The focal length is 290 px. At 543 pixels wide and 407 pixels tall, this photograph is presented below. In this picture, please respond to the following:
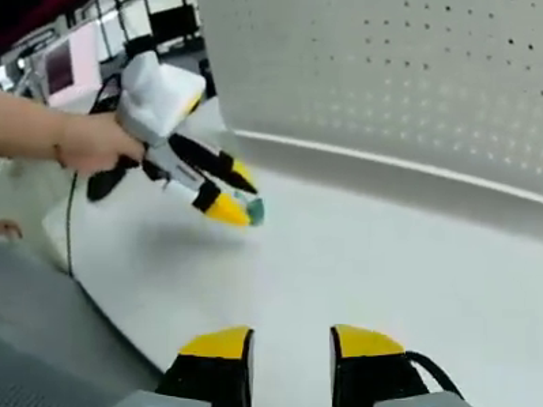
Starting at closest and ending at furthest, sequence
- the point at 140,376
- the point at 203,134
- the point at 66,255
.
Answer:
1. the point at 140,376
2. the point at 66,255
3. the point at 203,134

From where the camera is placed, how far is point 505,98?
0.791 ft

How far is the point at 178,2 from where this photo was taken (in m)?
3.75

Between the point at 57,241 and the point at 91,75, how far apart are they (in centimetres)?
52.3

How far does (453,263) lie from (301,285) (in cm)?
16.0

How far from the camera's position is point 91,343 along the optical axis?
0.813 ft

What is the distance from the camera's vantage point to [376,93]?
1.141 feet

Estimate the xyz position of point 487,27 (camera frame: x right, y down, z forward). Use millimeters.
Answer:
(235, -193, 205)

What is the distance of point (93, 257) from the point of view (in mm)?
355

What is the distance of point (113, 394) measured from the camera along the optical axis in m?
0.20

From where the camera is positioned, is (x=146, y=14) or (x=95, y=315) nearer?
(x=95, y=315)

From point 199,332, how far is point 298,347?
95mm

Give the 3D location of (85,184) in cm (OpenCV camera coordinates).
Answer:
(-40.9, -3.7, 53.6)

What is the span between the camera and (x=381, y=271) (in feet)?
0.88

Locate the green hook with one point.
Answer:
[255, 211]

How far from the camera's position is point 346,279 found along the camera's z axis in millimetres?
269

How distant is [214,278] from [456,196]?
0.32m

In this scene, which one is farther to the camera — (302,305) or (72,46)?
(72,46)
